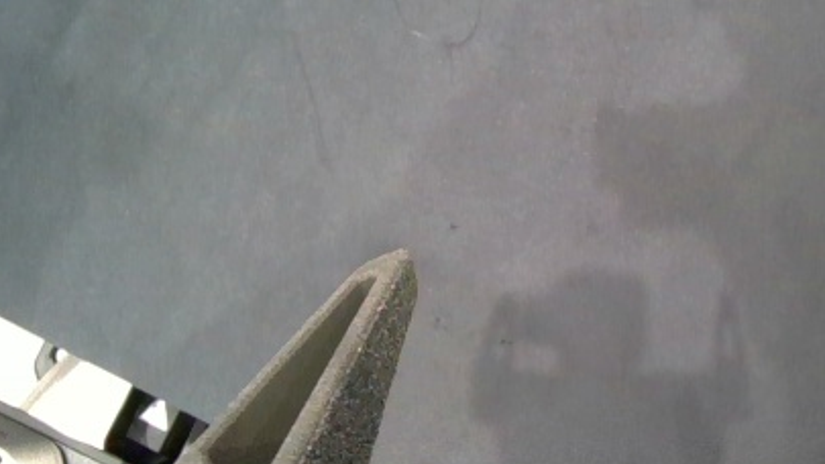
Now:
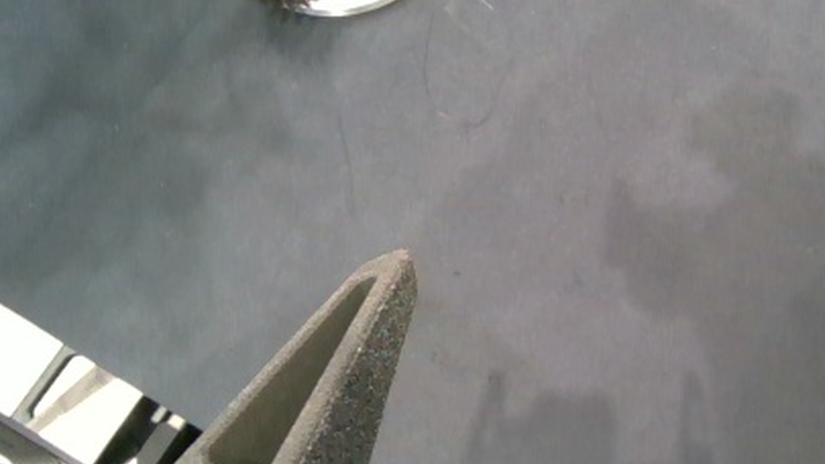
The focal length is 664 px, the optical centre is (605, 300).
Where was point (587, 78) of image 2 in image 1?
out of view
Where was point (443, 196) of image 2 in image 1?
[428, 135]
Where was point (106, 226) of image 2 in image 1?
[49, 196]
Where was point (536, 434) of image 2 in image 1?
[557, 401]
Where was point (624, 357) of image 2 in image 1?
[650, 310]
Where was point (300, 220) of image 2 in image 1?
[267, 175]
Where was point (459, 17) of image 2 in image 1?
out of view
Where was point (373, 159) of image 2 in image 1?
[342, 96]
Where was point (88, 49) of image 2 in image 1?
out of view
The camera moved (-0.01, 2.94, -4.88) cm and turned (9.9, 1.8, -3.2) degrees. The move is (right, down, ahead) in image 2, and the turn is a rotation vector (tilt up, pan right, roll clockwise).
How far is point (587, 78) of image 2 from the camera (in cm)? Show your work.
Match in image 1: out of view, so can't triangulate
Depth by eye ≈ 37.4 cm
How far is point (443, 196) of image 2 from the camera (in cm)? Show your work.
Match in image 1: (428, 135)
Lens distortion: small
With the camera's turn undone = (428, 135) rotated by (-9.9, -1.8, 3.2) degrees = (417, 242)
Shift in y = 242 - 196 = 46 px
Pixels from centre = 242 - 300 = -58 px
Depth = (focal length × move down - pixels from centre × move ahead) / shift = (664 × 2.94 - (-58) × (-4.88)) / 46 = (1952.16 - 283.04) / 46 = 1669.12 / 46 = 36.3 cm
